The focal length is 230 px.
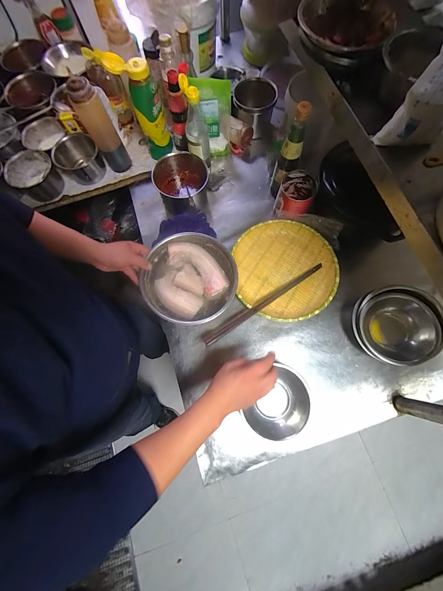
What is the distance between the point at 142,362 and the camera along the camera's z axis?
1.34 m

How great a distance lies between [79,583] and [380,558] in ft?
4.86

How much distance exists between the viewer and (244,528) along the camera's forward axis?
3.766 ft

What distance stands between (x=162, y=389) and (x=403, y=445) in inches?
52.19

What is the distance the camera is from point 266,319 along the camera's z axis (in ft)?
2.08

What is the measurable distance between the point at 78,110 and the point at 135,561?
1.90 meters

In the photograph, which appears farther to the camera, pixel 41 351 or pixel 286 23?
pixel 286 23

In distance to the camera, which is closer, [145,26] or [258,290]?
[258,290]

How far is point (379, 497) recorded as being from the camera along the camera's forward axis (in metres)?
1.16

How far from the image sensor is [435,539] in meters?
1.14

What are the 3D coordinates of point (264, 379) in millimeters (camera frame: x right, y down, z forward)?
(82, 160, 437)

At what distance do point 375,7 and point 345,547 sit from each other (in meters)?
1.95

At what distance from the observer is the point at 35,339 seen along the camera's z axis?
247 millimetres

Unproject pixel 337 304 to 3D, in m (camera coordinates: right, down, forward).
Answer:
(0.321, 0.025, 0.634)

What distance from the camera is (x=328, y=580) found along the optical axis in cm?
109.9

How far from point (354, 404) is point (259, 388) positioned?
1.022ft

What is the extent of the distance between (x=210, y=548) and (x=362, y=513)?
0.78m

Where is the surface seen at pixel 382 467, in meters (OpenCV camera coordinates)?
(0.833, 0.891, 1.186)

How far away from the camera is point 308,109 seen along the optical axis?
1.628 ft

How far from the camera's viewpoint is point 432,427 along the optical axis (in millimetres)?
1180

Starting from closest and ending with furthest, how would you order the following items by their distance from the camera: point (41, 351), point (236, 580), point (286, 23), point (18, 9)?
point (41, 351), point (286, 23), point (18, 9), point (236, 580)

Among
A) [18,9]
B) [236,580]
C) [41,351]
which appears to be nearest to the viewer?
[41,351]
